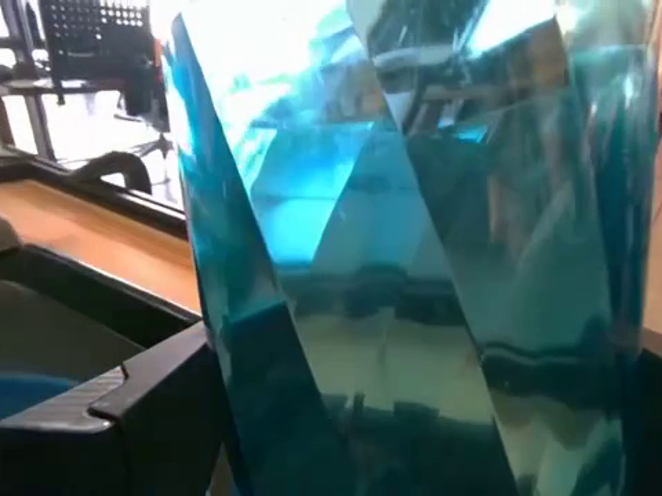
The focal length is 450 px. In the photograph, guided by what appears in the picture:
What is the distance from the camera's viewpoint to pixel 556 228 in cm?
6.3

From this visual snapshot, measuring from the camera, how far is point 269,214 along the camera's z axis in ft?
0.225

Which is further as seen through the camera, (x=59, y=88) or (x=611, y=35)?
(x=59, y=88)

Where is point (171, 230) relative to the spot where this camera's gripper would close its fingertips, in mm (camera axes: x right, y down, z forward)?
(-162, -34, 309)

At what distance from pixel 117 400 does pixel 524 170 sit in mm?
66

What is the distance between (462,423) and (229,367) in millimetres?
39

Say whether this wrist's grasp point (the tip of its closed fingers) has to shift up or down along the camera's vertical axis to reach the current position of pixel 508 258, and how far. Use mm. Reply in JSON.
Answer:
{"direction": "up", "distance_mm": 17}

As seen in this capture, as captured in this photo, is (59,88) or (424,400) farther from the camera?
(59,88)

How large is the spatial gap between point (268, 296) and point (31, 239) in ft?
1.333

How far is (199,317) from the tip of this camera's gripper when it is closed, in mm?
180

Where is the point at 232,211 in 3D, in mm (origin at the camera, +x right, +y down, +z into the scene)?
(-15, -6, 70)

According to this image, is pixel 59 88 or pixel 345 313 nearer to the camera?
pixel 345 313

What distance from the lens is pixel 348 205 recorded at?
0.066 meters

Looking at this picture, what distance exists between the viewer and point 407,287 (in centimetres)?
6.6

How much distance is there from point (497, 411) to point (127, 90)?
272.7 centimetres

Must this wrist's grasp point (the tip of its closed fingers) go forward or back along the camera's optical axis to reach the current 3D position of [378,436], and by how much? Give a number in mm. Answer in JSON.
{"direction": "back", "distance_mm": 37}

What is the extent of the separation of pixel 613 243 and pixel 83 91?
2529 mm

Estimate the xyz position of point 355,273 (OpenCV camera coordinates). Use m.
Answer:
(0.004, 0.004, 0.067)

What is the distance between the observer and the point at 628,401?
0.070 metres

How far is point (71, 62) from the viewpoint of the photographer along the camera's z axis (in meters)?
2.079

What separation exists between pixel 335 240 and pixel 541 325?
0.109 feet

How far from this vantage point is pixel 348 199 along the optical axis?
66mm

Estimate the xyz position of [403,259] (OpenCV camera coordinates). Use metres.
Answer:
(0.011, 0.002, 0.066)

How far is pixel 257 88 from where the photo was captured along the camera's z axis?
0.066 m

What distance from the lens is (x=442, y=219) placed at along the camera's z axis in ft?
0.210
